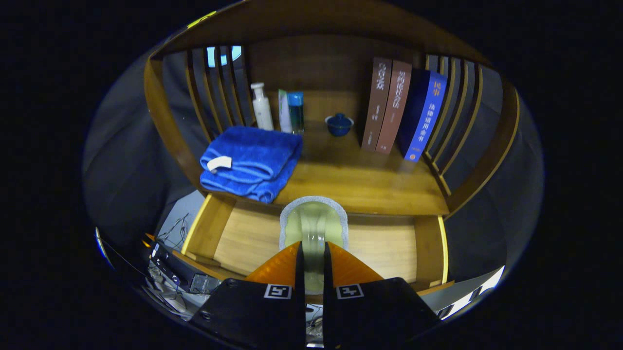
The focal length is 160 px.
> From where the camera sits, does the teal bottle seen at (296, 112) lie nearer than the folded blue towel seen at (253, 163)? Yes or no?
no
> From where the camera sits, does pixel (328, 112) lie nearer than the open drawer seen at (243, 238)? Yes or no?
no
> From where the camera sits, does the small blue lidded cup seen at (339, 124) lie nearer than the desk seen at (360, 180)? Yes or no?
no
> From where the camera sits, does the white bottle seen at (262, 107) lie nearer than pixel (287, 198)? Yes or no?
no
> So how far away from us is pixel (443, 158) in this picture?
263 mm or so.
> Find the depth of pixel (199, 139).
941 mm or so.
